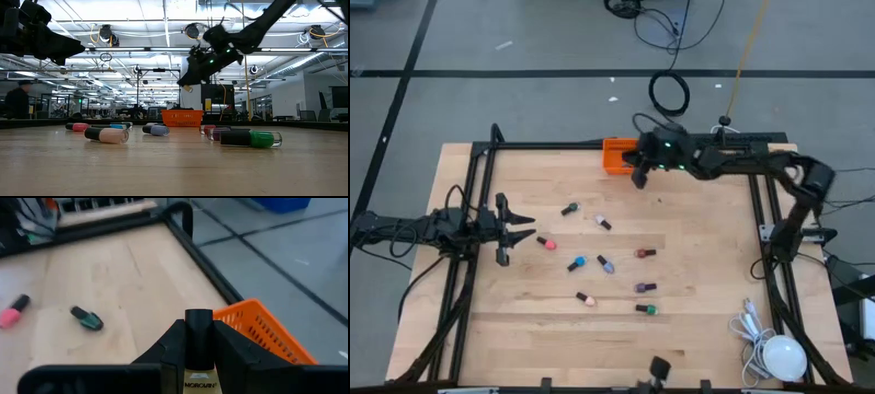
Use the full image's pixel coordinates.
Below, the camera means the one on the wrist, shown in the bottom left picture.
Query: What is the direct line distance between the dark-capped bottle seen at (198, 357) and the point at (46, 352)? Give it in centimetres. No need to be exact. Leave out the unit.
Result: 27
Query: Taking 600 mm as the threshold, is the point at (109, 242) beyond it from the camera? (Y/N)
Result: N
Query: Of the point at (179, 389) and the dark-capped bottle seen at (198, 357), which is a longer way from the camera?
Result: dark-capped bottle seen at (198, 357)
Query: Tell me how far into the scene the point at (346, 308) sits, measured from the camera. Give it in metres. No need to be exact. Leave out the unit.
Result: 1.36
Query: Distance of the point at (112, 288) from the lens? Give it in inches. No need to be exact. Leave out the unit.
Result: 14
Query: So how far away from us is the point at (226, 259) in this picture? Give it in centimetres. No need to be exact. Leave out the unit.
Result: 187
